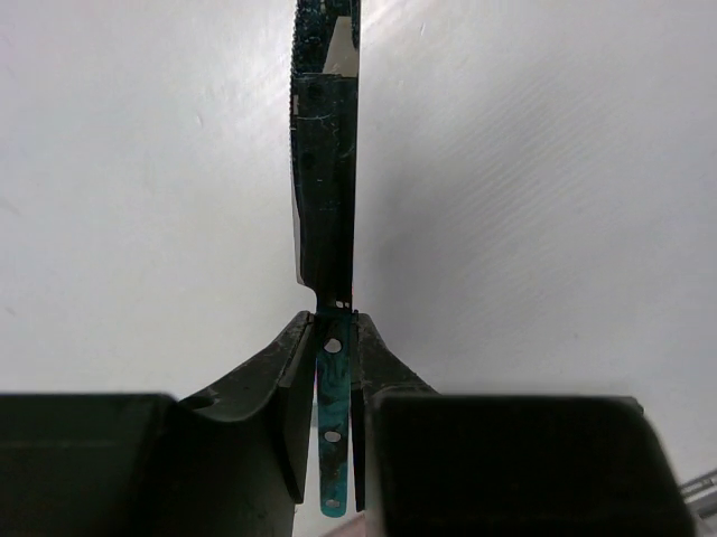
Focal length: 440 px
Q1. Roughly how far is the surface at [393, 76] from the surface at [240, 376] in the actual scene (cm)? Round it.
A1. I get 16 centimetres.

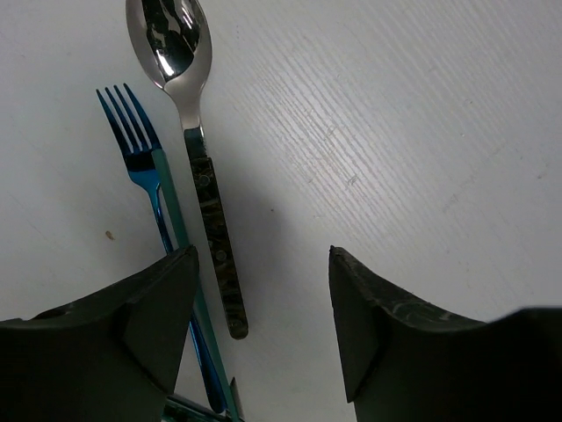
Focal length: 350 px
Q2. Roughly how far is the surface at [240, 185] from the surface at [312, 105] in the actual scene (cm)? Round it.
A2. I get 6 centimetres.

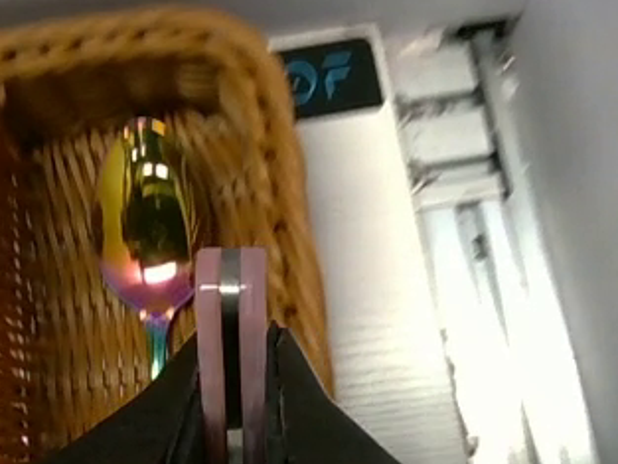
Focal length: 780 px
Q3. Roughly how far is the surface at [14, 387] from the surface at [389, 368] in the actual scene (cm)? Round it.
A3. I get 13 centimetres.

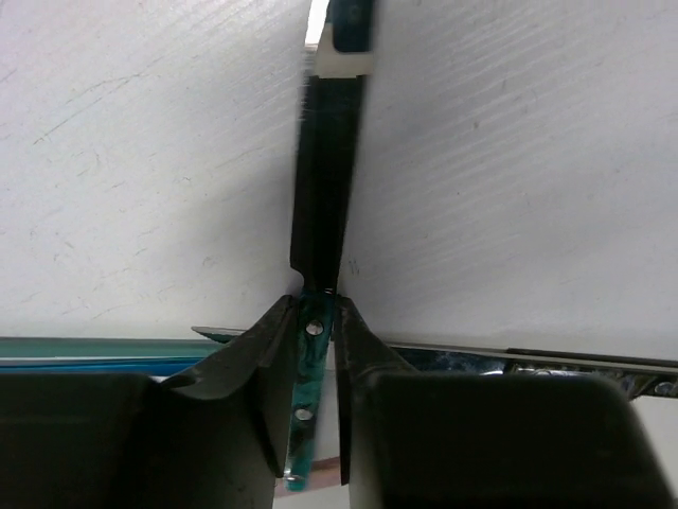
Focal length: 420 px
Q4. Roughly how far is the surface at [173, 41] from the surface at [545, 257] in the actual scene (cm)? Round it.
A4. I get 13 centimetres.

